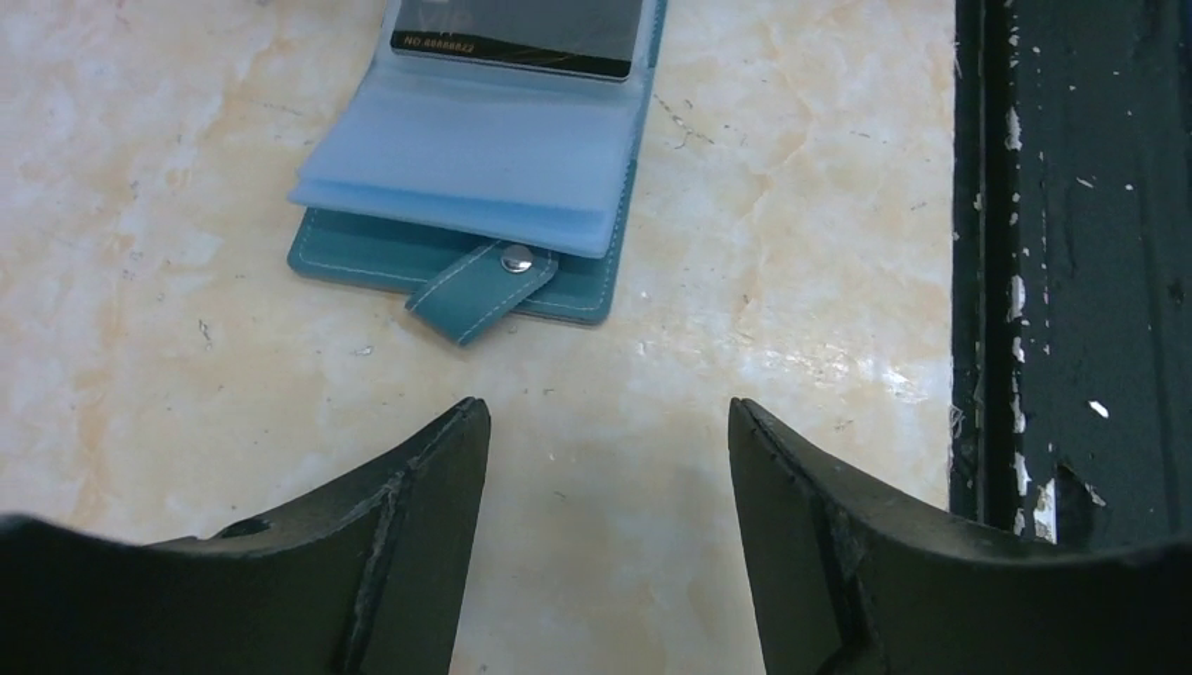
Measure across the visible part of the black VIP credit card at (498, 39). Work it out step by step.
Real size ≈ 8.6 cm
Edge pixels: (391, 39), (636, 39)
Size in pixels = 636 − 391 = 245 px
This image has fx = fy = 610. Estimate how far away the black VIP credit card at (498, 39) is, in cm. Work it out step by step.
Depth = focal length × real size / size in pixels = 610 × 8.6 / 245 = 21.4 cm
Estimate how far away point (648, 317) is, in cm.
19.0
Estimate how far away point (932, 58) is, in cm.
22.2
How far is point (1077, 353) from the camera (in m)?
0.18
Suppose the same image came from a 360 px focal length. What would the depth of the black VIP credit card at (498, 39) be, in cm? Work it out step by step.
Depth = focal length × real size / size in pixels = 360 × 8.6 / 245 = 12.6 cm
